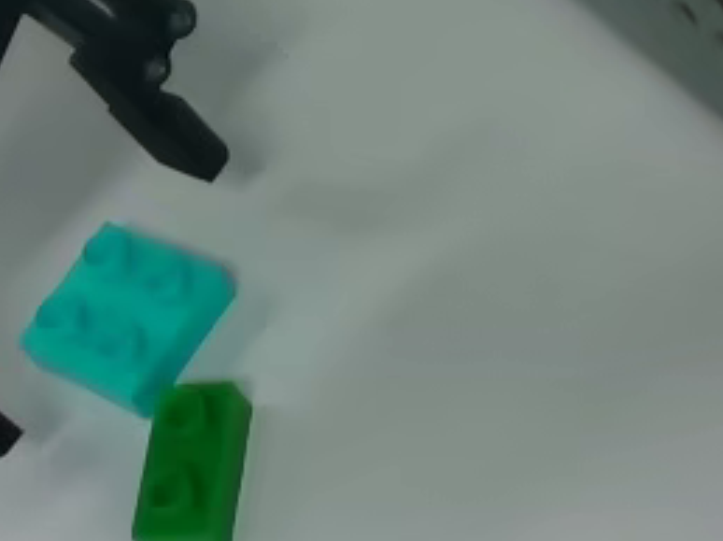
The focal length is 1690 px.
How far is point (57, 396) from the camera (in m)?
0.335
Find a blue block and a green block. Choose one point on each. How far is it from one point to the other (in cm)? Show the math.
Blue block: at (138, 304), depth: about 32.8 cm
Green block: at (194, 472), depth: about 30.2 cm
Offset across the image: about 3.2 cm
Depth offset = 32.8 - 30.2 = 2.6 cm
Straight-line distance = sqrt(offset across the image^2 + depth offset^2) = sqrt(3.2^2 + 2.6^2) = 4.1 cm
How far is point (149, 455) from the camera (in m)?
0.307
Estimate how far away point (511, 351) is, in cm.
30.0
